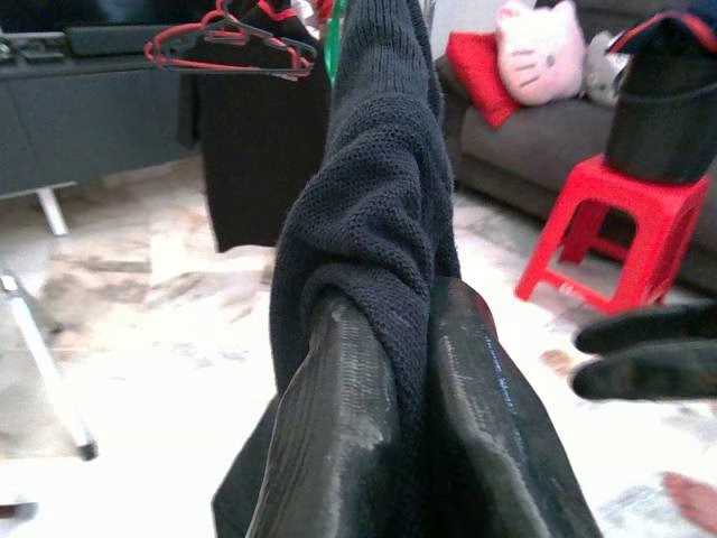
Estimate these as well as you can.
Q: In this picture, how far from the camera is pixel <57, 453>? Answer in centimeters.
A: 89.9 centimeters.
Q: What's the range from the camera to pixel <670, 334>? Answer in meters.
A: 0.253 meters.
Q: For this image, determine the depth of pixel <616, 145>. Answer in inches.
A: 45.0 inches.
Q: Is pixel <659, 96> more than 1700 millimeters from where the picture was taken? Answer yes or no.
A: No.
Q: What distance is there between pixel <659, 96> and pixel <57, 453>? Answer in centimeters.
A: 148.4 centimeters.
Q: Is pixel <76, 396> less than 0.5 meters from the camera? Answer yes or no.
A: No.
